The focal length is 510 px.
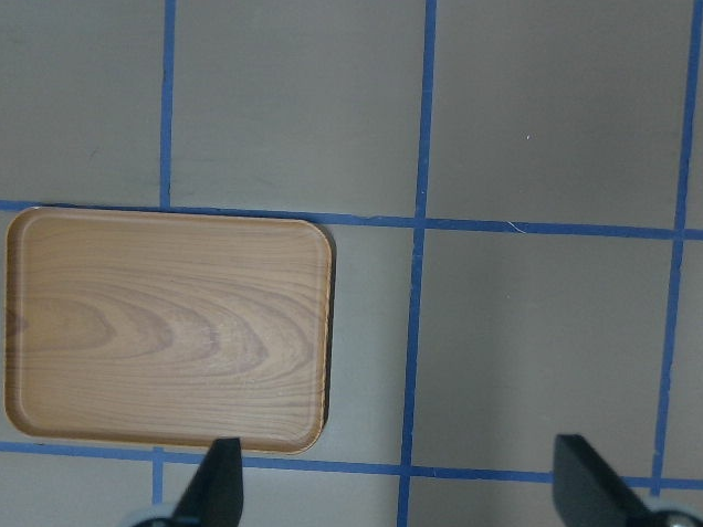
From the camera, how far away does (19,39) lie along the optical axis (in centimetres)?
49.0

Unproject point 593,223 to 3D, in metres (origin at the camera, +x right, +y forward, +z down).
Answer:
(0.228, 0.484, -0.038)

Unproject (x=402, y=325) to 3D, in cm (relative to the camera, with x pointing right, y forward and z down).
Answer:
(5.0, 49.4, 6.0)

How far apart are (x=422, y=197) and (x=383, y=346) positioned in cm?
14.8

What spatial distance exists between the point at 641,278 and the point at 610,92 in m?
0.178

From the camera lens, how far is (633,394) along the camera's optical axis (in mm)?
491

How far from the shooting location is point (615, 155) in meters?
0.480

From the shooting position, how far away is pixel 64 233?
49.7 cm

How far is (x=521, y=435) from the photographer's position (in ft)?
1.628

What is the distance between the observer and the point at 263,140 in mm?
489

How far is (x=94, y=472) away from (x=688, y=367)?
1.933ft

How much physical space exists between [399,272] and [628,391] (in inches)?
9.79

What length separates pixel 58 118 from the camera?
19.41 inches

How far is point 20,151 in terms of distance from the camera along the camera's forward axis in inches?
19.51

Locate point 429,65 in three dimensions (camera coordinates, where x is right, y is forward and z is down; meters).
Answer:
(0.073, 0.481, -0.185)

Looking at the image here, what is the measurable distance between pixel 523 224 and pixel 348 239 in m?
0.166

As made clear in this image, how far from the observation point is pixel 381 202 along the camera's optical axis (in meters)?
0.488

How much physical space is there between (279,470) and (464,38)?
1.479 ft
